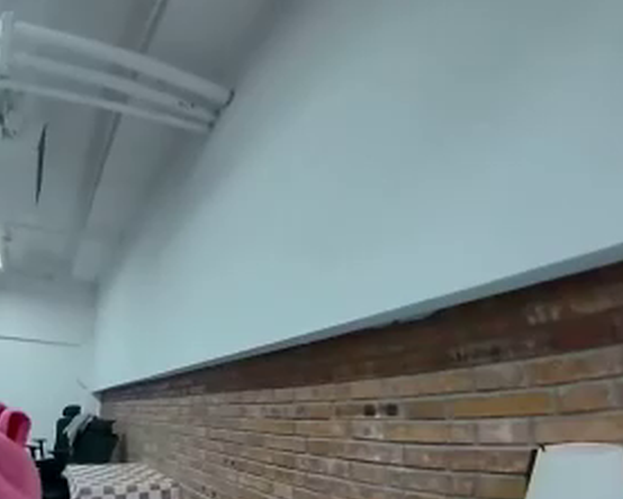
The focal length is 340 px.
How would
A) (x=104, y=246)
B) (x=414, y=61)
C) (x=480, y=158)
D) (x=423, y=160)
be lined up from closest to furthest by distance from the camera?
(x=480, y=158) → (x=423, y=160) → (x=414, y=61) → (x=104, y=246)

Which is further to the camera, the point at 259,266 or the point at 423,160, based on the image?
the point at 259,266

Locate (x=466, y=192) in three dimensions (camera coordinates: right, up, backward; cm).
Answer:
(31.6, 12.3, -72.9)

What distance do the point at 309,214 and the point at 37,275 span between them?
14.066 feet

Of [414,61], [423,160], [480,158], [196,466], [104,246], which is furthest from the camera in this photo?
[104,246]

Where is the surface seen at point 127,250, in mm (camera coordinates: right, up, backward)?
(-1709, 60, -2921)

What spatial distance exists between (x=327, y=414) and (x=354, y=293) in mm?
401

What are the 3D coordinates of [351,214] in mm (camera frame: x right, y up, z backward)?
(107, 92, -948)

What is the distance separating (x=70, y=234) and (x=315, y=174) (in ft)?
10.58

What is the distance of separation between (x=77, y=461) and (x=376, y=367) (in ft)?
9.78

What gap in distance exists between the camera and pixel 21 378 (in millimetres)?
2855

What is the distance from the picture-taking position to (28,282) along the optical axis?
339.9 centimetres

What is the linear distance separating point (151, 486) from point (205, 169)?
1766 mm

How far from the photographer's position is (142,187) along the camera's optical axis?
2703 mm

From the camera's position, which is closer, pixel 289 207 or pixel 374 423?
pixel 374 423

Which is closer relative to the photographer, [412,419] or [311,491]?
[412,419]

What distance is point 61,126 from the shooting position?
2015 millimetres

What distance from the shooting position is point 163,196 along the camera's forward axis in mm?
2327

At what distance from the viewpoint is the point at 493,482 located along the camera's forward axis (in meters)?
0.60

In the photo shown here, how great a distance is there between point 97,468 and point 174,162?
222.6 centimetres

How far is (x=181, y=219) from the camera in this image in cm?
192.8

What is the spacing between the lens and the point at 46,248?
10.461 feet

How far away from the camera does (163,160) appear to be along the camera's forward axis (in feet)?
8.19
